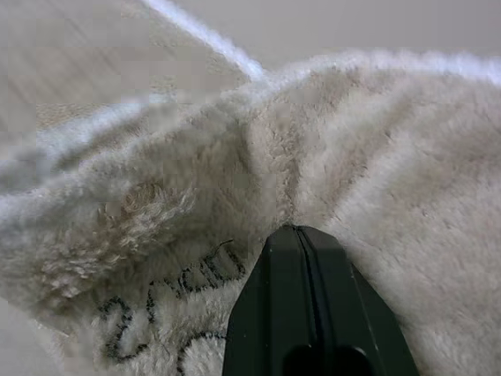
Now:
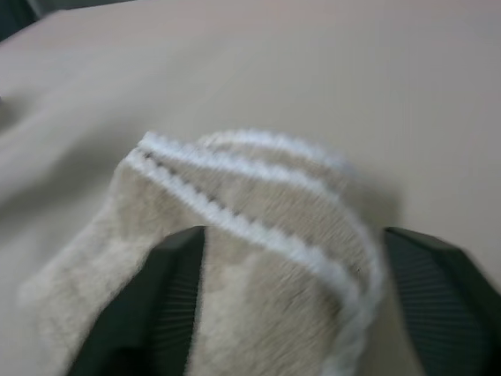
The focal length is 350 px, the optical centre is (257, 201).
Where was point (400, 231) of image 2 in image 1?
on the gripper
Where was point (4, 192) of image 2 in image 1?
out of view
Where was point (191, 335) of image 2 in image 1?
on the gripper
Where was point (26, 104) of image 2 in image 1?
out of view
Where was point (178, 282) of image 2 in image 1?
on the gripper
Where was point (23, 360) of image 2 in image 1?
out of view
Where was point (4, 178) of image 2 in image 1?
out of view
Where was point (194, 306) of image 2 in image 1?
on the gripper
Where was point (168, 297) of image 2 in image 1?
on the gripper
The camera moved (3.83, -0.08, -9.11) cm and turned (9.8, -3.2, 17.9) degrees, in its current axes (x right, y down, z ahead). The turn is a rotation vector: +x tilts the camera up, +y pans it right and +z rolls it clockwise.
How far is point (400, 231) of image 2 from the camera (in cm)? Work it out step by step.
In image 1: it moves with the camera, so can't triangulate
Depth by eye ~ 9.5 cm
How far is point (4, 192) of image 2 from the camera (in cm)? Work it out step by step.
In image 1: out of view, so can't triangulate
Depth by eye ~ 28.1 cm
